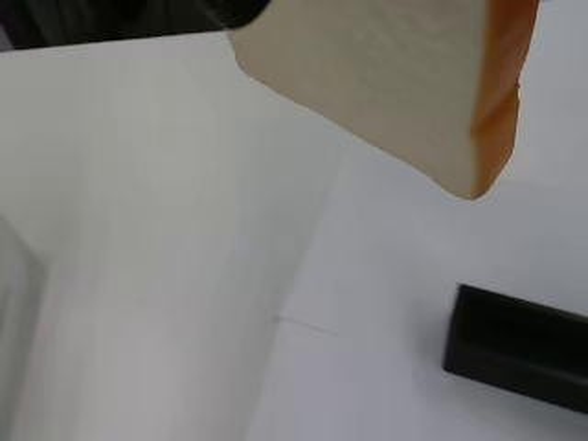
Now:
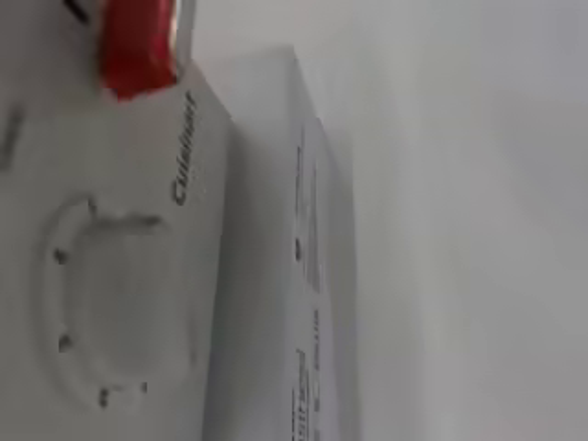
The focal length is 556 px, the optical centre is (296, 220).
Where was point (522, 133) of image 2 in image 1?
[148, 268]
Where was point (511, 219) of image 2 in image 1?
[125, 323]
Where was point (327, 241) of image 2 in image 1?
[10, 331]
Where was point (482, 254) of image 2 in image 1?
[102, 344]
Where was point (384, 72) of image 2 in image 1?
[82, 216]
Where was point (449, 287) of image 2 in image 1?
[78, 364]
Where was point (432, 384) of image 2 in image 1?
[50, 424]
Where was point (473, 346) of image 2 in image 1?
[80, 401]
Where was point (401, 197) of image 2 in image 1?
[68, 304]
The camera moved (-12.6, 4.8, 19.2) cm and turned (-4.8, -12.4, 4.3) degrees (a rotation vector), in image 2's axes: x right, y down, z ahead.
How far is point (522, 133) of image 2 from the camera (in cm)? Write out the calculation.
Same point in image 1: (148, 268)
Lens distortion: small
Corrected for the turn = (148, 268) rotated by (4.8, 12.4, -4.3) degrees = (274, 227)
Disparity in x = 274 - 522 = -248 px
Pixels from centre = 274 - 296 = -22 px
Depth = (focal length * move right - pixels from centre * move ahead) / disparity = (556 * (-12.6) - (-22) * 19.2) / (-248) = (-7005.6 - (-422.4)) / (-248) = -6583.2 / (-248) = 26.5 cm
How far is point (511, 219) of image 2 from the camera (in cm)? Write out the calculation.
Same point in image 1: (125, 323)
Lens distortion: small
Corrected for the turn = (125, 323) rotated by (4.8, 12.4, -4.3) degrees = (258, 280)
Disparity in x = 258 - 511 = -253 px
Pixels from centre = 258 - 296 = -38 px
Depth = (focal length * move right - pixels from centre * move ahead) / disparity = (556 * (-12.6) - (-38) * 19.2) / (-253) = (-7005.6 - (-729.6)) / (-253) = -6276 / (-253) = 24.8 cm
